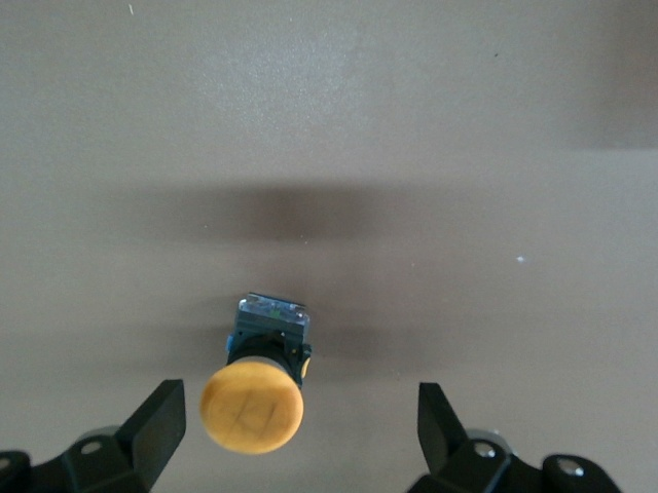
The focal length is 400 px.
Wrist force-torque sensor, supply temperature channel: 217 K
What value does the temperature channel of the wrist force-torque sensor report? The temperature channel reports 217 K.
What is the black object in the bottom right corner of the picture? It is one of the fingers of the gripper.
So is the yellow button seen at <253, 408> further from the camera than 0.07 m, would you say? Yep
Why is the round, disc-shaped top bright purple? It is yellow-orange, not purple.
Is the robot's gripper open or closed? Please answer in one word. Open
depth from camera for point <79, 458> 0.098 m
